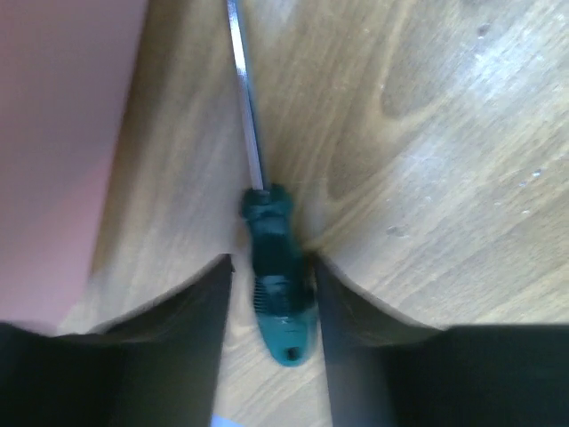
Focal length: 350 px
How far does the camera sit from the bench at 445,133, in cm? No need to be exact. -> 11 cm
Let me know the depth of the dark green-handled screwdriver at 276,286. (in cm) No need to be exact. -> 13 cm
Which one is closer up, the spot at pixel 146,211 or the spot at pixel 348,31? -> the spot at pixel 348,31
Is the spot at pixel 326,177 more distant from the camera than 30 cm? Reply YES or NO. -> NO
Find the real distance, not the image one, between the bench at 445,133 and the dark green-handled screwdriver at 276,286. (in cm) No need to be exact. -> 8 cm
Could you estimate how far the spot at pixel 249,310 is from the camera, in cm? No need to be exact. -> 18 cm
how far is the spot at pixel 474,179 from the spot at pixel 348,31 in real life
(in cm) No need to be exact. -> 6 cm
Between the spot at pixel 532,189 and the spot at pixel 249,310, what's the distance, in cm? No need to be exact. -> 13 cm
